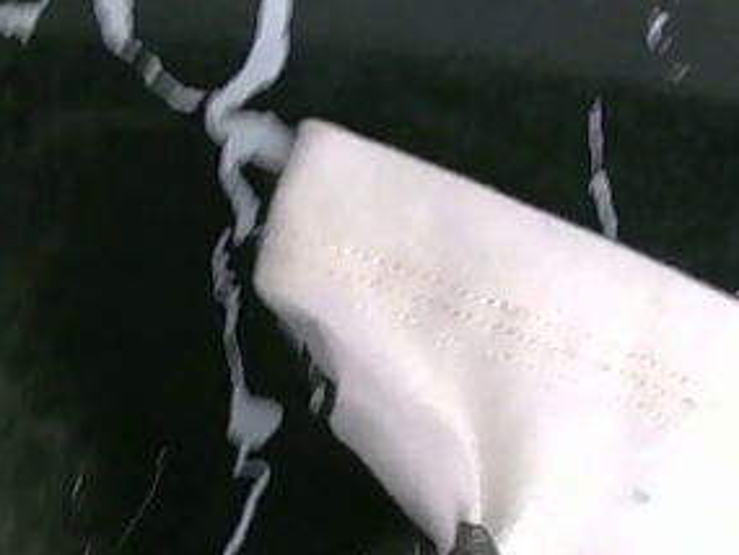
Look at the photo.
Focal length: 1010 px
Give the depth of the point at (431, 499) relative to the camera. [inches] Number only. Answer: 5.6
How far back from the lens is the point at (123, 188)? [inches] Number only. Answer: 5.4
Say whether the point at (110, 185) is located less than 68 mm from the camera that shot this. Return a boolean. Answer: false
